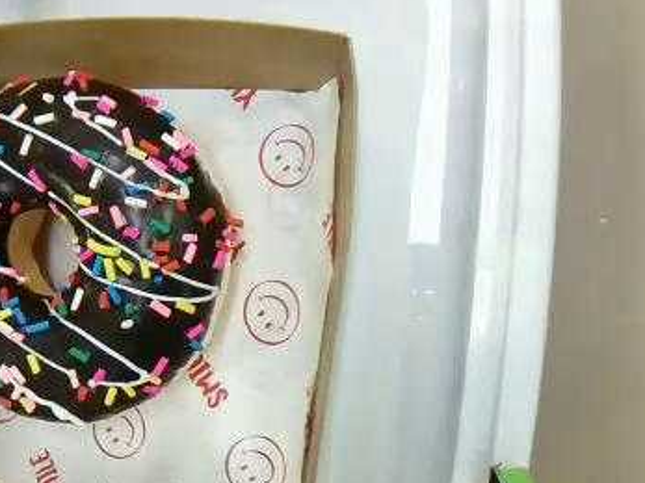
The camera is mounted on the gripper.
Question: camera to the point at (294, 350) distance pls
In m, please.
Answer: 0.186 meters

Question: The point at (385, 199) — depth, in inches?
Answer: 7.3 inches

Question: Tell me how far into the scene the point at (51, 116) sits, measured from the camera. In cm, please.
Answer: 15.7 centimeters

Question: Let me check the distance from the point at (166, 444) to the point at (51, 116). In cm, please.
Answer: 10.1 centimeters

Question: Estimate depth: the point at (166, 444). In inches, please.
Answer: 7.5 inches

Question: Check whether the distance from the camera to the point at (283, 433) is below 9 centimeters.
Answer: nope

